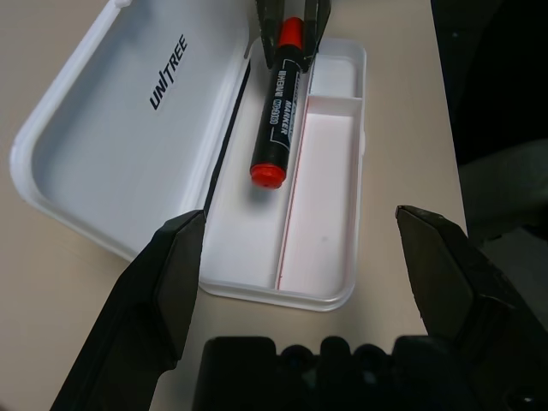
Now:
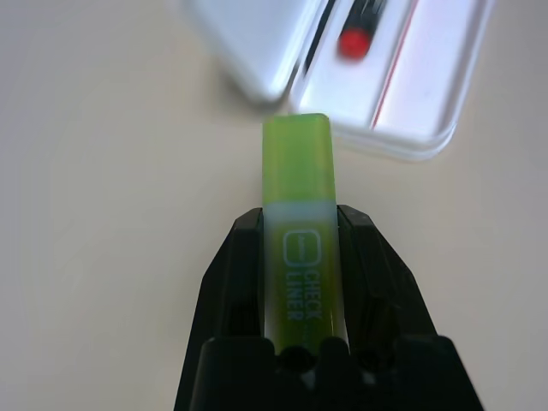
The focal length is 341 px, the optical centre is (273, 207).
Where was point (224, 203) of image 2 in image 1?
hidden
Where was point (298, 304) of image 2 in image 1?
out of view
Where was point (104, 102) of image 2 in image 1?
out of view
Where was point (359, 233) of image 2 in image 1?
on the gripper
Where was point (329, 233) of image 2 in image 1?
out of view
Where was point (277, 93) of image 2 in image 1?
hidden
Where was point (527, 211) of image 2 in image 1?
hidden
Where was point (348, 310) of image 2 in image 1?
on the gripper
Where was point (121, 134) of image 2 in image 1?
out of view
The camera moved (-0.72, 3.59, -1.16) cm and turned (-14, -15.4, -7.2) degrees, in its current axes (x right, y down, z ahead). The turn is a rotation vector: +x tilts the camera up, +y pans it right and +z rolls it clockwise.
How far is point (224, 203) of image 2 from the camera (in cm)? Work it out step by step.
Same point in image 1: hidden, so can't triangulate
Depth ≈ 18.5 cm
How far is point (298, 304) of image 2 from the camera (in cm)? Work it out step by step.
Same point in image 1: out of view, so can't triangulate
Depth ≈ 9.6 cm
